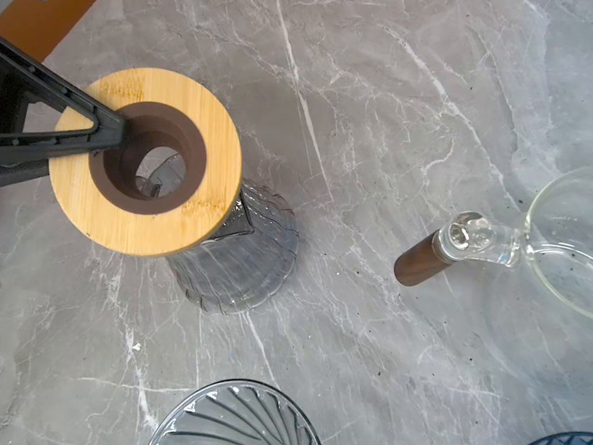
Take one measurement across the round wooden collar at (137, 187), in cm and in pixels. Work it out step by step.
True size: about 10.0 cm
Edge pixels: (107, 247), (193, 81)
Size in pixels = sqrt((193 - 107)^2 + (247 - 81)^2) = 187 px
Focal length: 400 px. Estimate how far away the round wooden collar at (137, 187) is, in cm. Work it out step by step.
Depth = focal length * true size / size in pixels = 400 * 10.0 / 187 = 21.4 cm
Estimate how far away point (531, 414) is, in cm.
25.8
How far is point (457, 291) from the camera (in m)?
0.300
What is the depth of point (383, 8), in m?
0.443
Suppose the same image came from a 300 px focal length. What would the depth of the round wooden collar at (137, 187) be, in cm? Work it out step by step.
Depth = focal length * true size / size in pixels = 300 * 10.0 / 187 = 16.0 cm
